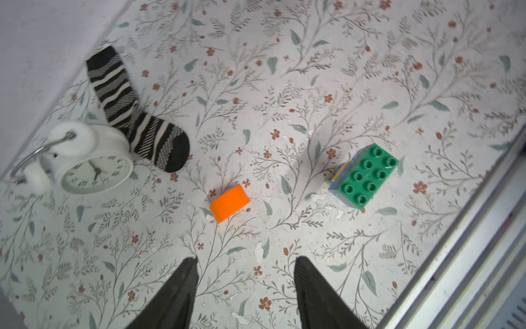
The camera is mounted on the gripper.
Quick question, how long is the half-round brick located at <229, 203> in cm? 6.1
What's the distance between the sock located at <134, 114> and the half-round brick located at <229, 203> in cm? 24.9
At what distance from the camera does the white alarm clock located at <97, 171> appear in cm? 29.0
